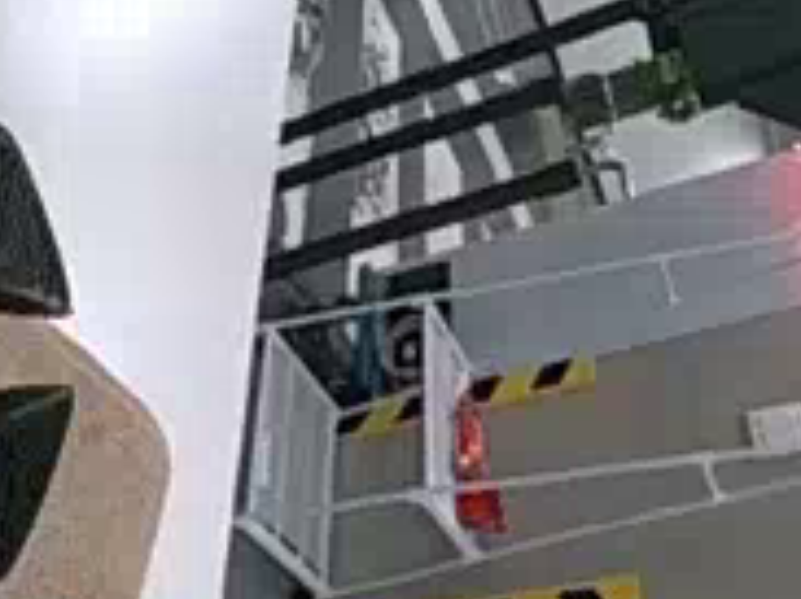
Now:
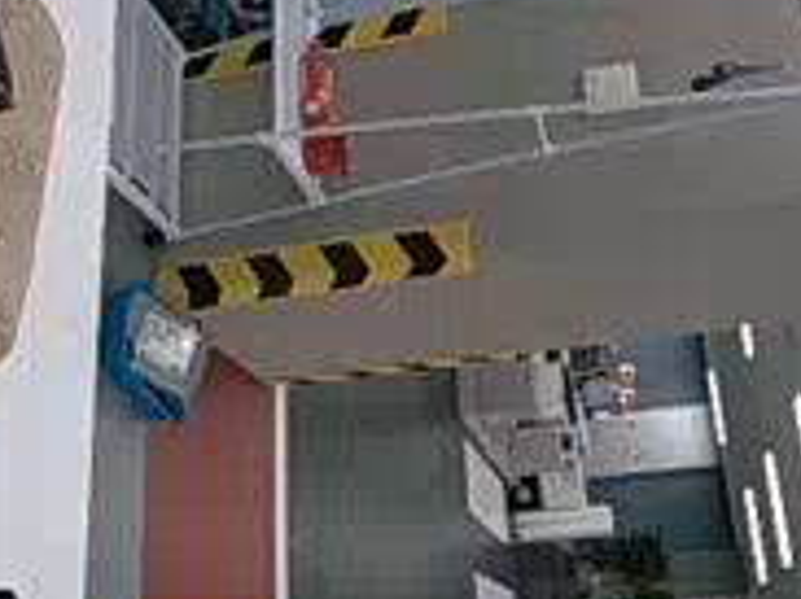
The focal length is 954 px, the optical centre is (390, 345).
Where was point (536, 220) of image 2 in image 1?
[714, 575]
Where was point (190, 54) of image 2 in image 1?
[343, 412]
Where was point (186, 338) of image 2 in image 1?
out of view
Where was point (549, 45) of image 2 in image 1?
[708, 389]
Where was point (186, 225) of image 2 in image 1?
[335, 584]
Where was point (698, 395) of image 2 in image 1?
out of view
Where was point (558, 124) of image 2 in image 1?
[728, 471]
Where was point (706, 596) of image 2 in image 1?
out of view
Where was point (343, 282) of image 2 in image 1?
out of view
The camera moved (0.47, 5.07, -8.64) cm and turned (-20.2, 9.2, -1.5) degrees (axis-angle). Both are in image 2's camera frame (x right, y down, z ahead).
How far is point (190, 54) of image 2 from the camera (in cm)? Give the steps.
Match in image 1: (343, 412)
Lens distortion: small
With the camera's turn undone = (343, 412) rotated by (20.2, -9.2, 1.5) degrees = (183, 62)
Shift in y = 62 - 54 = 8 px, too small to triangulate
Depth ≈ 255.3 cm
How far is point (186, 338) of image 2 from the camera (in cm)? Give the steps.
Match in image 1: out of view, so can't triangulate
Depth ≈ 220.3 cm
